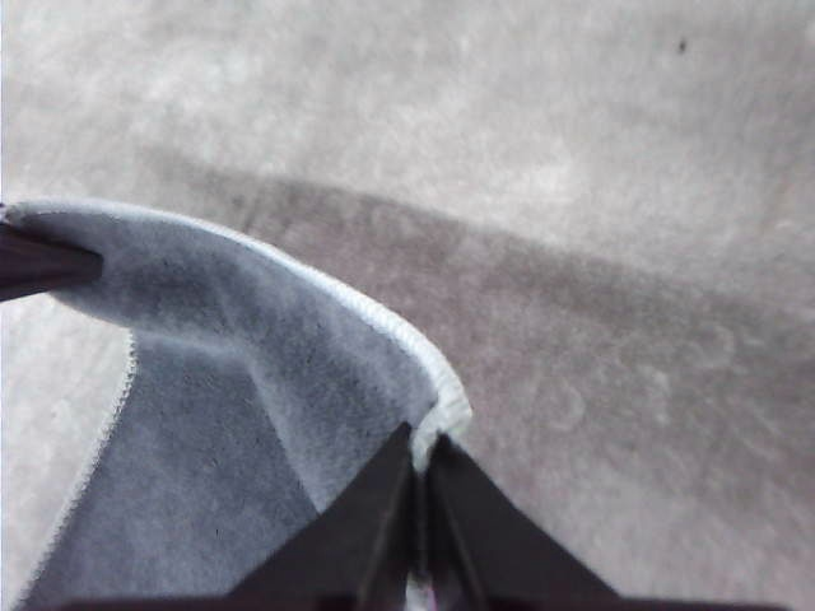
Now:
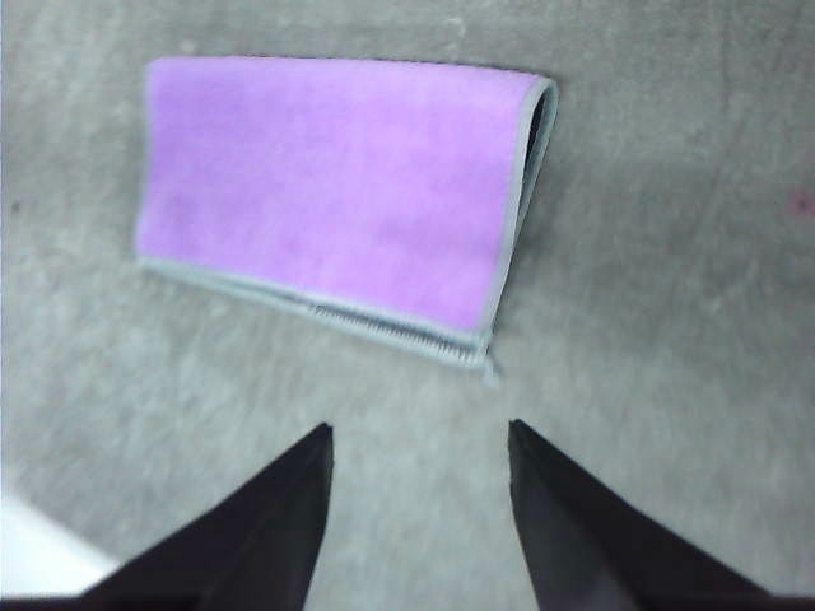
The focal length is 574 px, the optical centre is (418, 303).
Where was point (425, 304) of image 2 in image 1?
out of view
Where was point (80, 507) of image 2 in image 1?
out of view
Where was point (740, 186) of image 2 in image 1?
out of view
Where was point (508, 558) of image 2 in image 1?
out of view
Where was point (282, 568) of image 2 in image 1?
on the gripper
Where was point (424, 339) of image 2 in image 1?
out of view
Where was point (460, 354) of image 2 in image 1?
out of view
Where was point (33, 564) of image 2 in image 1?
out of view
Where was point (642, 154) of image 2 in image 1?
out of view
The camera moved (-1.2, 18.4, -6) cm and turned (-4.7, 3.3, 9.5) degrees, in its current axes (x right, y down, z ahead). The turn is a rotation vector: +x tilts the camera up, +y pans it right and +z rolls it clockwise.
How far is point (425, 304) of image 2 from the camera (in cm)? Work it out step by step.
Match in image 1: out of view, so can't triangulate
Depth by eye: about 25.2 cm
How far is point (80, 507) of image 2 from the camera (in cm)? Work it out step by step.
Match in image 1: out of view, so can't triangulate
Depth by eye: about 35.3 cm
